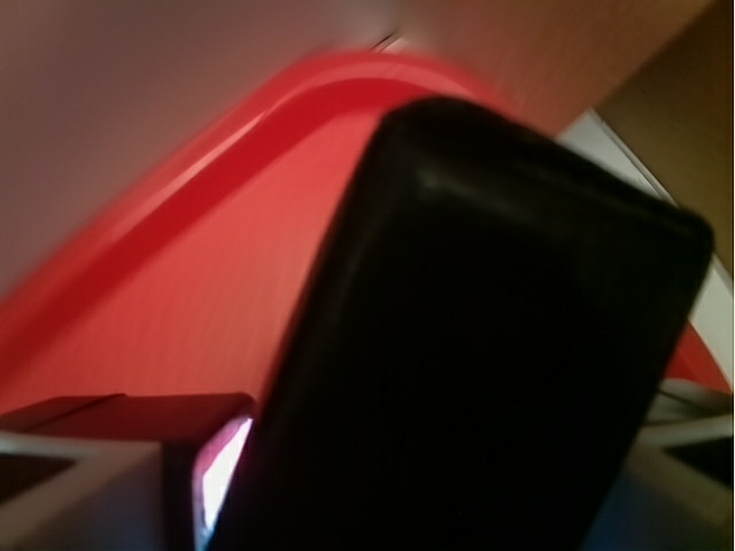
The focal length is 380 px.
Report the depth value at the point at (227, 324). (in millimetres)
141 millimetres

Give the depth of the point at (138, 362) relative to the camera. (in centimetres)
14.1 centimetres

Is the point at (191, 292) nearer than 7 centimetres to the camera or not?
no

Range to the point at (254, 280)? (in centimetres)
14.1 centimetres

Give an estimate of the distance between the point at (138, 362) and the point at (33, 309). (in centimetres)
4.1 centimetres

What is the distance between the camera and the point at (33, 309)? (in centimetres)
12.7 centimetres

